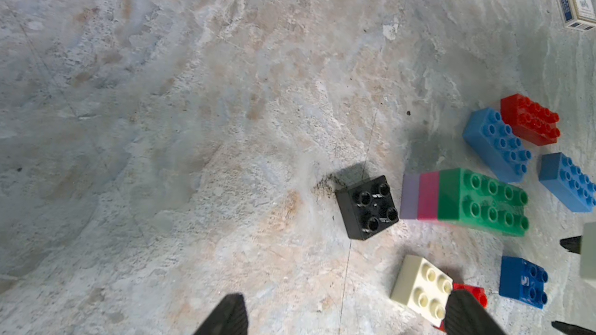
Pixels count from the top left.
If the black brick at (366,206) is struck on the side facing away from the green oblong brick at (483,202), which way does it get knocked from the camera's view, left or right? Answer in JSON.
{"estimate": "right"}
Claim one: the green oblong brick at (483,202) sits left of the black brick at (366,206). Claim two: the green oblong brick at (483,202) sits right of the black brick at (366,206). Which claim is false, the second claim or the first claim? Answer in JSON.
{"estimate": "the first claim"}
